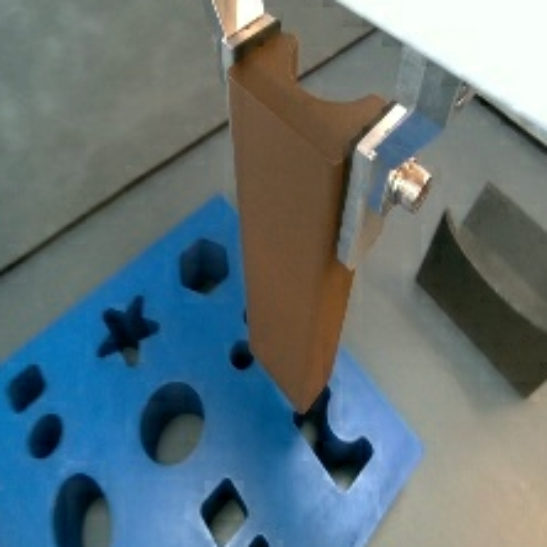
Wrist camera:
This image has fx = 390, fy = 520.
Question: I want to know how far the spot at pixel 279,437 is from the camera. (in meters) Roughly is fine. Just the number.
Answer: 0.26

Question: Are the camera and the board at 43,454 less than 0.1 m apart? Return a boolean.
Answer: False

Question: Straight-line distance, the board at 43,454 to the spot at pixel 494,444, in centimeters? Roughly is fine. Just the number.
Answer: 34

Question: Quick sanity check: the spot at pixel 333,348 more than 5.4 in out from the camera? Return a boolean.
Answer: True

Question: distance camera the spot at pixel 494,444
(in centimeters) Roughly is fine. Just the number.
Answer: 30

